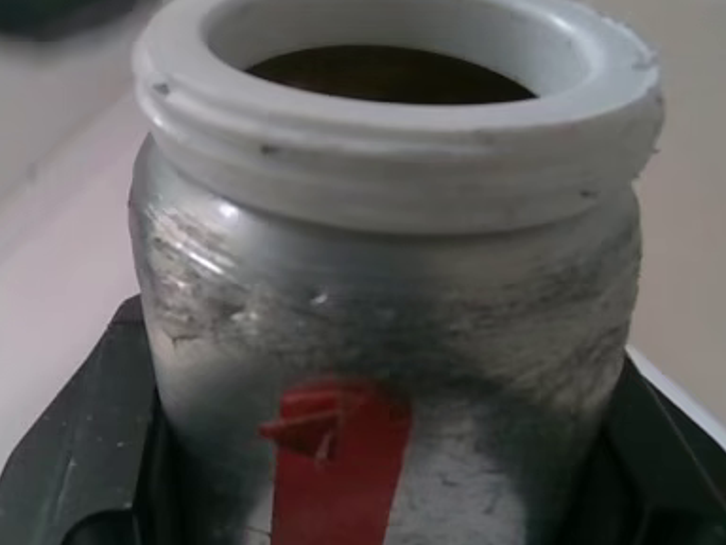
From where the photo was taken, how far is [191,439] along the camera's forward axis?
0.211 ft

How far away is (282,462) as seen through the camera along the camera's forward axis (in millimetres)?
60

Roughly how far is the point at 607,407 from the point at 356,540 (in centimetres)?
2.6

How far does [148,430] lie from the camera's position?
6.4 cm

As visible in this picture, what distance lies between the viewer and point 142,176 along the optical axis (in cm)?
6.1

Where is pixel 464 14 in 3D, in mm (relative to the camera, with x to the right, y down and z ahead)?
(9, -23, 66)

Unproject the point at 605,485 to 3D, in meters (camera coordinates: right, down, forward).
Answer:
(0.021, 0.019, 0.069)

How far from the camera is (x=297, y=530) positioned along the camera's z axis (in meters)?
0.064

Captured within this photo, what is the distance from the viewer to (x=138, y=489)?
5.9cm

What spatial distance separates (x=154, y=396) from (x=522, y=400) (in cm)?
3.2

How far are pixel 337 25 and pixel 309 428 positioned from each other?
0.036 metres

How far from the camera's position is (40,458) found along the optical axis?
6.2 centimetres

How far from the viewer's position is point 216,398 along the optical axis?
6.0cm

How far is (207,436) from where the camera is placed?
0.063 metres

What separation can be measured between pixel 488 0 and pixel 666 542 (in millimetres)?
48

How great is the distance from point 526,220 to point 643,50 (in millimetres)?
20

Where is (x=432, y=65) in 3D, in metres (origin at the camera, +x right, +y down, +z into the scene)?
(0.006, -0.019, 0.069)

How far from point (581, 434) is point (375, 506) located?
0.063 ft
